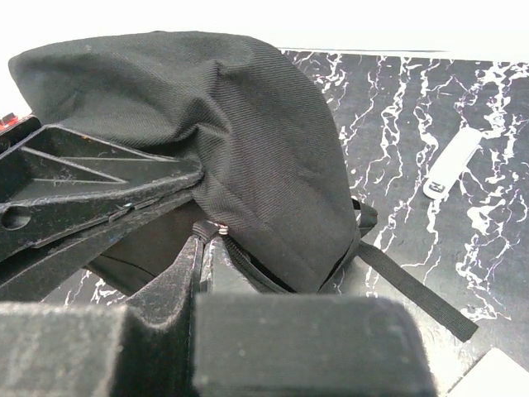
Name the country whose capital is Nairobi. Kenya
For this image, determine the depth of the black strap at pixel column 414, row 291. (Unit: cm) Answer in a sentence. The black strap at pixel column 414, row 291 has a depth from the camera of 44.4 cm.
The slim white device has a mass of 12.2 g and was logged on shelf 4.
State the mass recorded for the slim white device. The slim white device has a recorded mass of 12.2 g.
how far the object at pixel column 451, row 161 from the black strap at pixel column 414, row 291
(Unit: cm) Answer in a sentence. As the crow flies, the object at pixel column 451, row 161 to the black strap at pixel column 414, row 291 is 18.1 cm.
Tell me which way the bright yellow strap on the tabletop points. The strap is black, not yellow; it points toward the lower right.
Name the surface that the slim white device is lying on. A dark, white-veined marbled surface
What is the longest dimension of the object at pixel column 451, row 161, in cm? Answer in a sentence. Measured along its longest side, the object at pixel column 451, row 161 is about 10.9 cm.
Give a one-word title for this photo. Gripping
